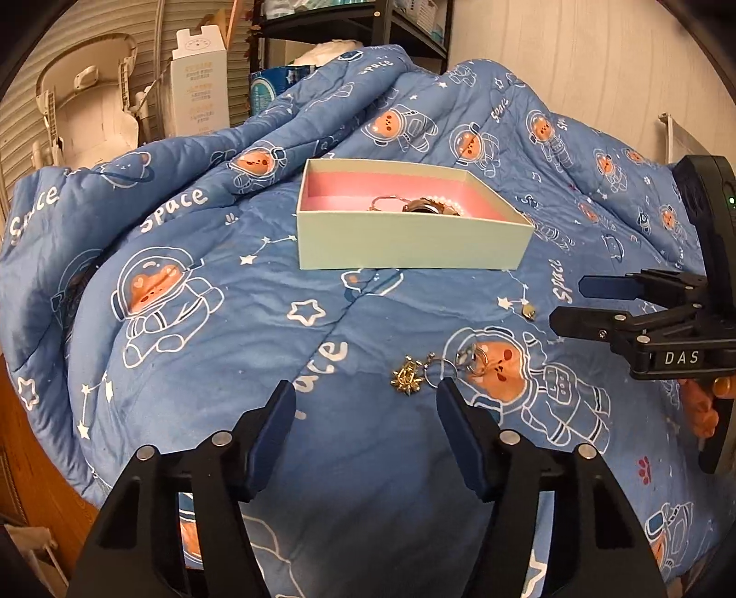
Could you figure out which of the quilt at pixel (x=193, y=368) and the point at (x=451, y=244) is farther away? The farther one is the point at (x=451, y=244).
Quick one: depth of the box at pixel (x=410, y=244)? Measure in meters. Approximately 0.207 m.
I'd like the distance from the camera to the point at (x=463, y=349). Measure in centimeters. It's about 16.3 cm away.
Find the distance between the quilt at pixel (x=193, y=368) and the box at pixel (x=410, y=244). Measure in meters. Somewhere around 0.168 m.
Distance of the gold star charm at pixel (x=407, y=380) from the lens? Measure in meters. Estimated at 0.143 m.
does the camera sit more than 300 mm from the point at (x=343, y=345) no
